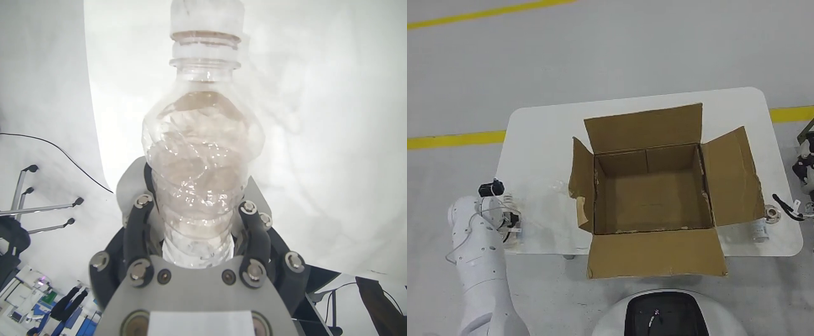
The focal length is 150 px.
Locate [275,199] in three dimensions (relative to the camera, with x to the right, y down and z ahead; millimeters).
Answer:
(77, 30, 151)

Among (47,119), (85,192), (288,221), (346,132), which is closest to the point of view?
(346,132)

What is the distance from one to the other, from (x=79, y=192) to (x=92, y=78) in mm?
1412

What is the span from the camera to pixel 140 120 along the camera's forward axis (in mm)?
122

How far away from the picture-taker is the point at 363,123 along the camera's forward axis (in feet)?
0.338

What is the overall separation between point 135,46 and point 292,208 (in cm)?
19.0

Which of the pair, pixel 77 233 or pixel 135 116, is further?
pixel 77 233

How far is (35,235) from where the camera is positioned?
181.6cm

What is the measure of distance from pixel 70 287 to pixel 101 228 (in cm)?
271.9

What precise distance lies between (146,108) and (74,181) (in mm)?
1374

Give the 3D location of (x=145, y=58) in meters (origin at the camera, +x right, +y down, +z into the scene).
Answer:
(-0.035, -0.073, 0.097)

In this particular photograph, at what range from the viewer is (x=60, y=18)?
1.920 ft

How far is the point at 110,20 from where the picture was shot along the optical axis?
0.088 m

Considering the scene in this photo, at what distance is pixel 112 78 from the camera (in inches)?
4.24

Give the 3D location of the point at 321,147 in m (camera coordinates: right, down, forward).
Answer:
(0.099, -0.018, 0.119)

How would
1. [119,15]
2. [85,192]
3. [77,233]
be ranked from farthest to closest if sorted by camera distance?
[77,233] → [85,192] → [119,15]

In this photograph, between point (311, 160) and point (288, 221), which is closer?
point (311, 160)

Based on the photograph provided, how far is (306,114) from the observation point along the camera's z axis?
4.30 inches

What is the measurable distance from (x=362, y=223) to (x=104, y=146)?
0.273 m

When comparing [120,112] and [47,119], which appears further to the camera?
[47,119]

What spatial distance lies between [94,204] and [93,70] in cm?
142.7

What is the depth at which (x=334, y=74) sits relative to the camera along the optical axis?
0.094 m

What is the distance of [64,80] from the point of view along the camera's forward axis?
73.2cm
